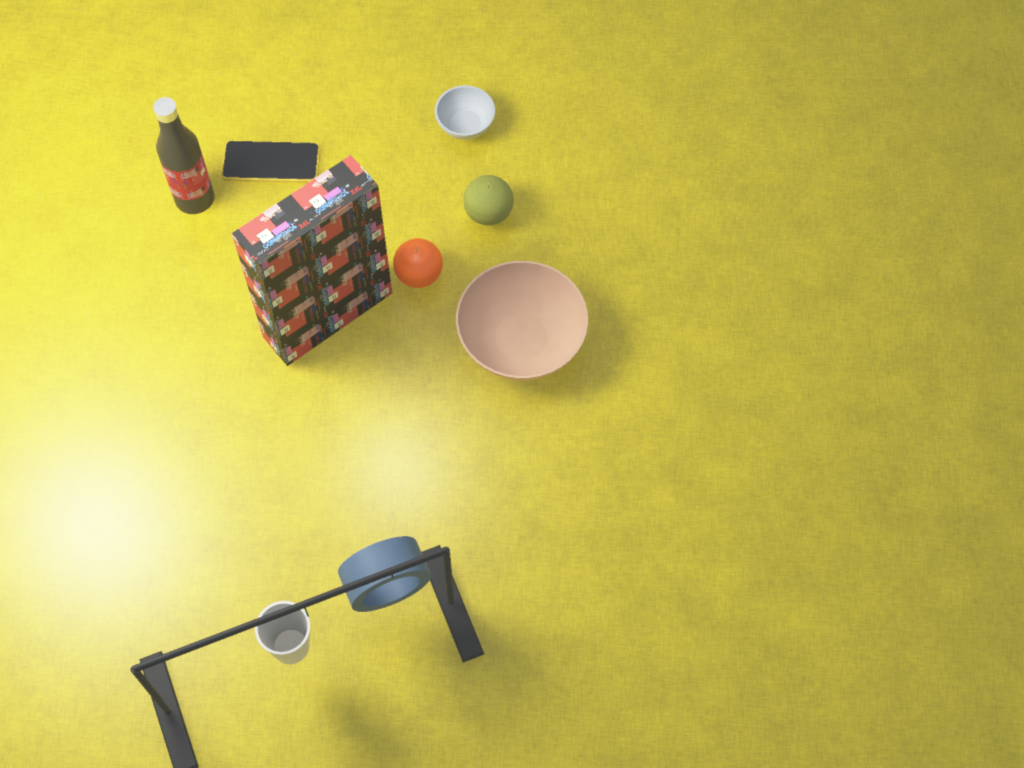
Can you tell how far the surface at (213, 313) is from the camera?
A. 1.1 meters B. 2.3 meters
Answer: B
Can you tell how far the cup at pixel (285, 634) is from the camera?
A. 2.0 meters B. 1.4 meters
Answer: A
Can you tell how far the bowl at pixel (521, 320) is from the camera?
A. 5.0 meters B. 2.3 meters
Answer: B
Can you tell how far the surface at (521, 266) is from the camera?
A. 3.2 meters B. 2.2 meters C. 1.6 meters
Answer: B
